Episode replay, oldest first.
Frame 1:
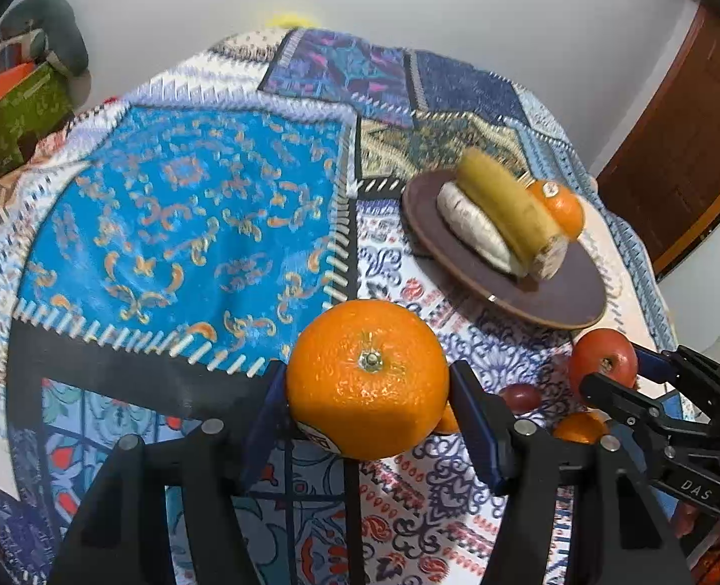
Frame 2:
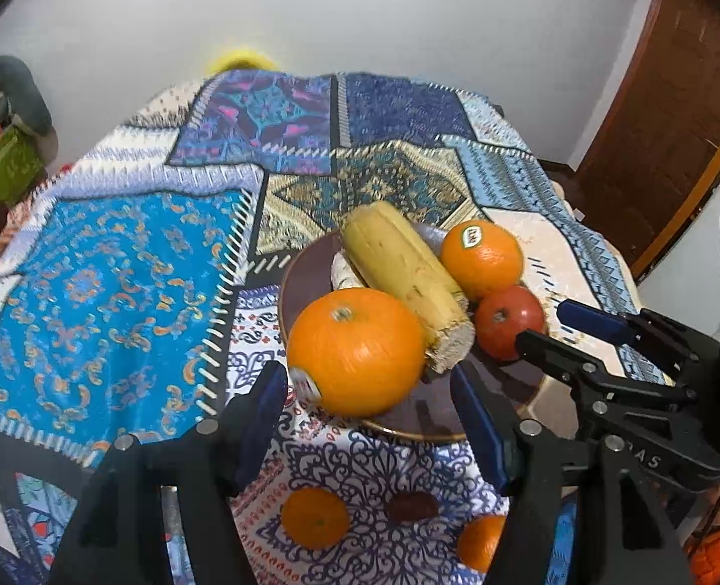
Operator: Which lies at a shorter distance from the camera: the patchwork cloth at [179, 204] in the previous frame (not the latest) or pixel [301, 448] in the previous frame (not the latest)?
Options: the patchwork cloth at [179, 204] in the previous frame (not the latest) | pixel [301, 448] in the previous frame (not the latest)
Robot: pixel [301, 448] in the previous frame (not the latest)
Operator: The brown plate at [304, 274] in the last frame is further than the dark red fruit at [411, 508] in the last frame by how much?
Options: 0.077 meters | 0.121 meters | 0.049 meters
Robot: 0.077 meters
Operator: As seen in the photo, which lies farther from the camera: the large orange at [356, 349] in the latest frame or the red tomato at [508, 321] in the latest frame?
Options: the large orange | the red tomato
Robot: the red tomato
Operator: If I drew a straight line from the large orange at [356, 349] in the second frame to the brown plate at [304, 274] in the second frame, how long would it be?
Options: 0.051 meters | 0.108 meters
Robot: 0.108 meters
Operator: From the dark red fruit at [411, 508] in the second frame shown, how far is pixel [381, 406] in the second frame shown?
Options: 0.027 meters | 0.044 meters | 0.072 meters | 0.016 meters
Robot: 0.072 meters
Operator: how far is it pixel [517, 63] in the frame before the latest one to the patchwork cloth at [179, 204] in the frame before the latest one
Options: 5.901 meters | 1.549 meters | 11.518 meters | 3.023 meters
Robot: 1.549 meters
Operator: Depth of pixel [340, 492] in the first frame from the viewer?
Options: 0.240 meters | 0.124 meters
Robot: 0.124 meters
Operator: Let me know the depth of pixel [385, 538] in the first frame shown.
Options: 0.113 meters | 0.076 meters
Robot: 0.113 meters
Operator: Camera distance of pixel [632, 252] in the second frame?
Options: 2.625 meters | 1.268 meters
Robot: 1.268 meters
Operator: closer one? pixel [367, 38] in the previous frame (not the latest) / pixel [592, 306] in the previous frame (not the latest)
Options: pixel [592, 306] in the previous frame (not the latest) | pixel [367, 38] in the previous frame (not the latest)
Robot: pixel [592, 306] in the previous frame (not the latest)
